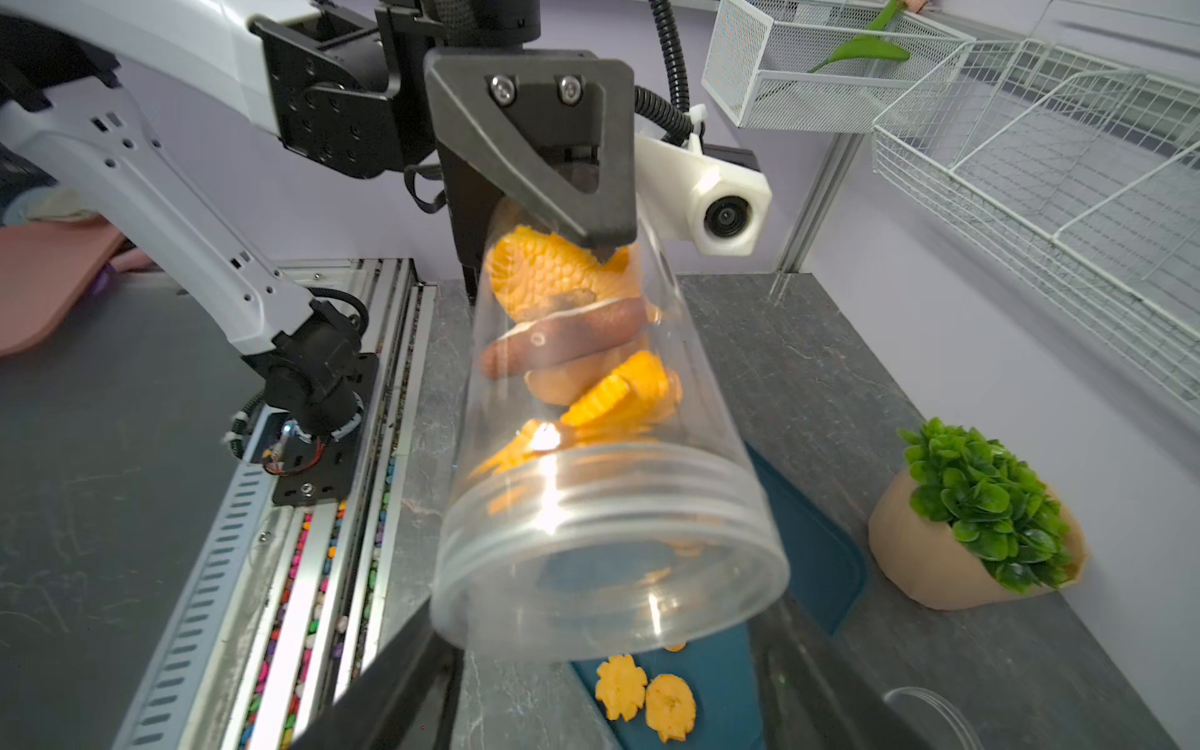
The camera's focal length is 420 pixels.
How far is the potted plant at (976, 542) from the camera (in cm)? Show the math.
Real span ≈ 14.9 cm
Opposite edges: (954, 609), (1008, 451)
Span in the image = √((1008 − 954)² + (609 − 451)²) = 167 px
Depth = focal length × real span / span in the image = 420 × 14.9 / 167 = 37.5 cm
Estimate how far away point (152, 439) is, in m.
0.469
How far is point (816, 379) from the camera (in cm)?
64.3
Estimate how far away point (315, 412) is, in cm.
44.9
